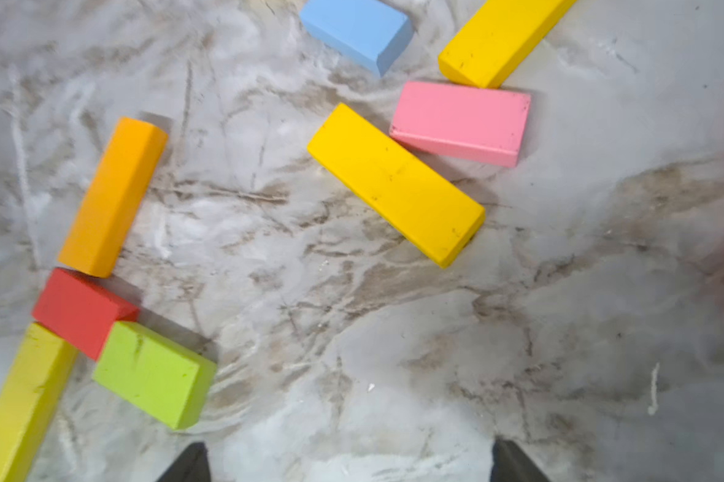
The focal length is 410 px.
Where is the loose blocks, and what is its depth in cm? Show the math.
Pixel: (396, 184)
Endpoints: (322, 125), (468, 242)
Apparent span = √((468 − 322)² + (242 − 125)²) = 187 px
True span ≈ 9.1 cm
Depth = focal length × true span ÷ apparent span = 410 × 9.1 ÷ 187 = 20.0 cm
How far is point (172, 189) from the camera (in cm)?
25.1
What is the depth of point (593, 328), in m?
0.167
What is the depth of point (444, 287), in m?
0.188
